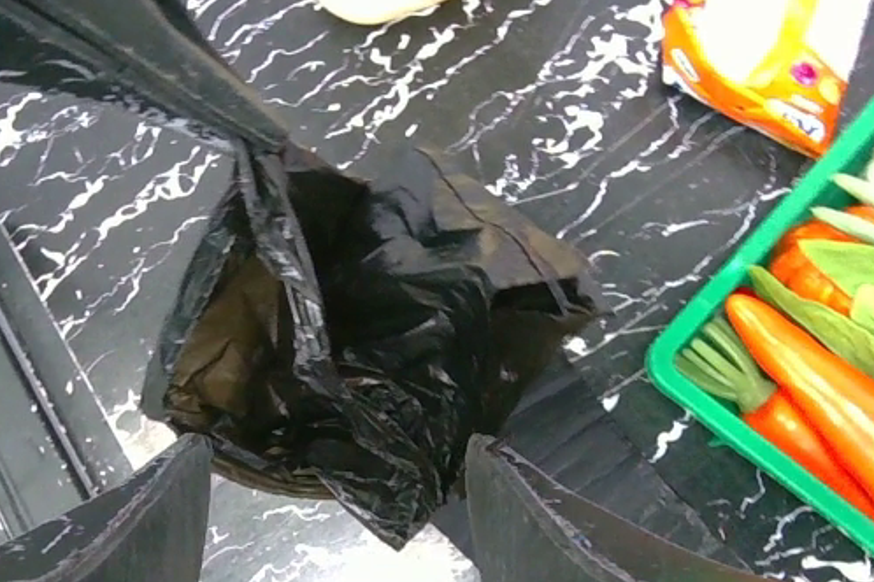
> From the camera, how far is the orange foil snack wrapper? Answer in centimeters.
39.9
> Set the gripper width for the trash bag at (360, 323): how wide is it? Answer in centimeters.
8.7
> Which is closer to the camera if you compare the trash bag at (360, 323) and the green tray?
trash bag
